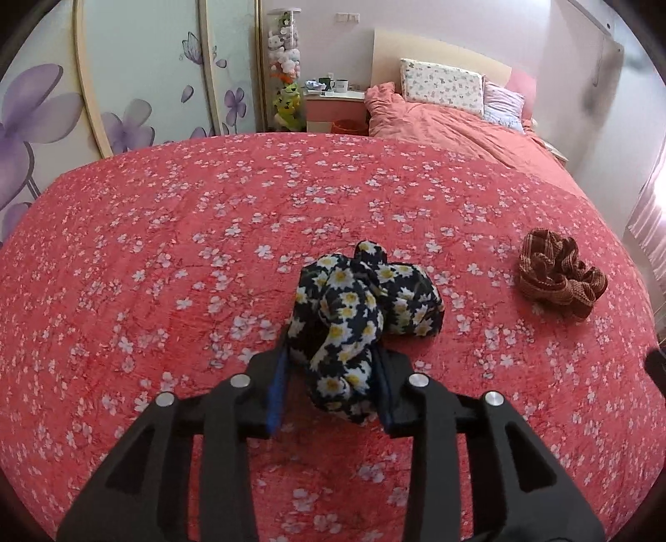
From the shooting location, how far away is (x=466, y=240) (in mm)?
186

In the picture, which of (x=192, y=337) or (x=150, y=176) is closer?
(x=192, y=337)

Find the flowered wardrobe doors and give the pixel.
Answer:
[137, 75]

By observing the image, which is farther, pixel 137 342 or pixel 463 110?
pixel 463 110

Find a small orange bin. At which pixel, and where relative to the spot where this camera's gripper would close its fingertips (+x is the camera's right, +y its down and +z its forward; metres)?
(345, 127), offset (0.096, -1.039, 1.441)

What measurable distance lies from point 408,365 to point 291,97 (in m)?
2.013

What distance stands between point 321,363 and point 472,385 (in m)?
0.091

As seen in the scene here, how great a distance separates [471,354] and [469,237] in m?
0.103

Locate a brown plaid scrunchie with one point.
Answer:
[557,277]

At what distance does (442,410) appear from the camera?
0.061m

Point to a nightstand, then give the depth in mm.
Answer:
[333, 106], 1503 mm

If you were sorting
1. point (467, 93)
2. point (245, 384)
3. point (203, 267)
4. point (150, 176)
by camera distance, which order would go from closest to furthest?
point (245, 384) → point (203, 267) → point (150, 176) → point (467, 93)

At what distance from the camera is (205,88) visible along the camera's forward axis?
95.9cm

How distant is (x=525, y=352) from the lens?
12.5cm

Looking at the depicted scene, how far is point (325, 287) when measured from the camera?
4.06 inches

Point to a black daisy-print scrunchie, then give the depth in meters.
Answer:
[358, 321], 0.091 meters

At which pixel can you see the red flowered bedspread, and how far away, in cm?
(166, 250), 16.5 cm

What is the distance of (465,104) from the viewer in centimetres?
136.9

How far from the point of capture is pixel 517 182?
10.67 inches

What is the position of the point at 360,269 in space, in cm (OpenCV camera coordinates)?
(1.2, -0.1, 11.0)

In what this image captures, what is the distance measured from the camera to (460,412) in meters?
0.062

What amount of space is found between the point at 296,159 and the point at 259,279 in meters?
0.159

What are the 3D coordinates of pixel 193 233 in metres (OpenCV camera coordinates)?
(-0.108, -0.031, 0.177)
